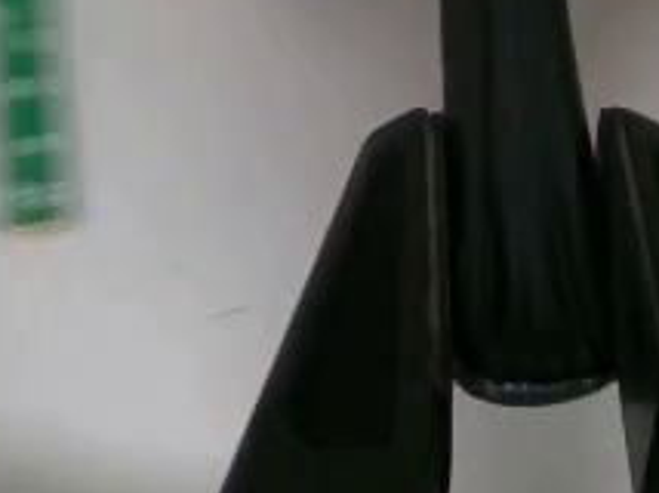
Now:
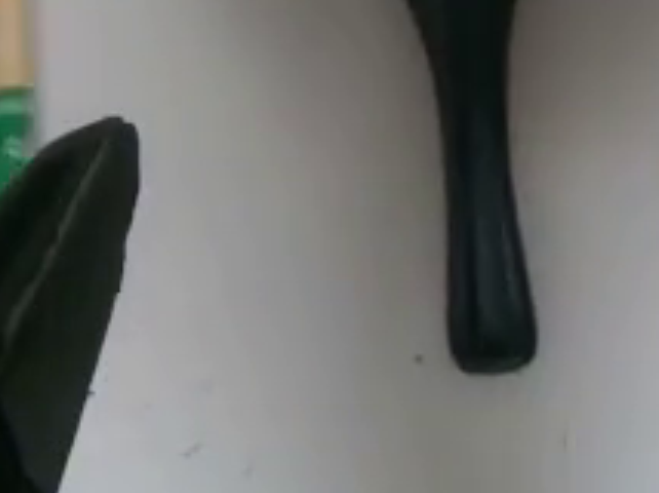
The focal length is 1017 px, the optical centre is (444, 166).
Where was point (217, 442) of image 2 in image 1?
[266, 297]
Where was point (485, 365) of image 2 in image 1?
moved
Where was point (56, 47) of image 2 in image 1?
out of view
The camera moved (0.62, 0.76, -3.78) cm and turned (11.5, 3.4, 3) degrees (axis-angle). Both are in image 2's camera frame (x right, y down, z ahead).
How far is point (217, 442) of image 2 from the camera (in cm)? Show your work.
Same point in image 1: (266, 297)
Lens distortion: small
Corrected for the turn = (266, 297) rotated by (-11.5, -3.4, -3) degrees = (206, 528)
Parallax in y = 528 - 442 = 86 px
Pixels from centre = 528 - 166 = 362 px
Depth = (focal length · move down - pixels from centre · move ahead) / parallax = (1017 · 0.76 - 362 · (-3.78)) / 86 = (772.92 - (-1368.36)) / 86 = 2141.28 / 86 = 24.9 cm
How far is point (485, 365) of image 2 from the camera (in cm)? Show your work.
Same point in image 1: it moved, so can't triangulate
Depth ≈ 24.9 cm
